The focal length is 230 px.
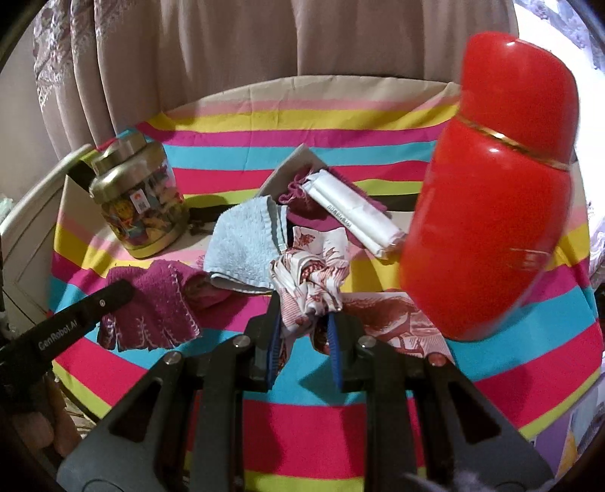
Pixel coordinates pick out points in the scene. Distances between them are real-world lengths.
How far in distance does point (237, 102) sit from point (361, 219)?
0.420 metres

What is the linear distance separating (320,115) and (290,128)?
0.238ft

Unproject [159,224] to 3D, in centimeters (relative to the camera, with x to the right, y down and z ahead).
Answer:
(-21.2, -1.7, 29.1)

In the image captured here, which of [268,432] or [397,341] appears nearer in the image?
[397,341]

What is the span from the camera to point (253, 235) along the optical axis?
24.7 cm

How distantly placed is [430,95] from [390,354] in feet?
1.807

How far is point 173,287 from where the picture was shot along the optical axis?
0.533 ft

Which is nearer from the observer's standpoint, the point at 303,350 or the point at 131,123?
the point at 303,350

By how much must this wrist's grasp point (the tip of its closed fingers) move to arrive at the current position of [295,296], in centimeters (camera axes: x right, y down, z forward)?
(-0.6, -0.9, -2.7)

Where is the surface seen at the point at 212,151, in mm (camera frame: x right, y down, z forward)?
(-208, -187, 469)

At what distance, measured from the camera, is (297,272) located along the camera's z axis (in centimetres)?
10.7

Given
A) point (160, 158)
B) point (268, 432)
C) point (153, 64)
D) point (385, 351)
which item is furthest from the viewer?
point (153, 64)

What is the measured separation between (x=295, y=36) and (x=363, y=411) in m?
0.603

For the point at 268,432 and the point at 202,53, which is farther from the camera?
the point at 202,53

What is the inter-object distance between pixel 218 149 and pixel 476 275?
20.28 inches

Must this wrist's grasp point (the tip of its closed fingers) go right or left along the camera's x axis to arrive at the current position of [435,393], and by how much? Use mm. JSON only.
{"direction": "right", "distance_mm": 37}

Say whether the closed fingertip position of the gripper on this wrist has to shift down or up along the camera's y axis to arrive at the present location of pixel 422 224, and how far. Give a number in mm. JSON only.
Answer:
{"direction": "up", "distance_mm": 45}

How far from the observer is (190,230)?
33.7cm

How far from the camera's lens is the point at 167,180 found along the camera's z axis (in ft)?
0.983

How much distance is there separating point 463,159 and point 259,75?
0.487 m

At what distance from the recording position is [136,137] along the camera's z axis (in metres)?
0.241

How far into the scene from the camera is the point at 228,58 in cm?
38.2

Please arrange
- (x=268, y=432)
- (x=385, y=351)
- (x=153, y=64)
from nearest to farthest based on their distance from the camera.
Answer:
(x=385, y=351) < (x=268, y=432) < (x=153, y=64)

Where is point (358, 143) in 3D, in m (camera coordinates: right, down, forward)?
(0.111, -0.197, 0.462)

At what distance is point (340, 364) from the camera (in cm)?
7.0

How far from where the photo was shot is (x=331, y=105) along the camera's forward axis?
0.446 metres

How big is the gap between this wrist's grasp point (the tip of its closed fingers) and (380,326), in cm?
4.3
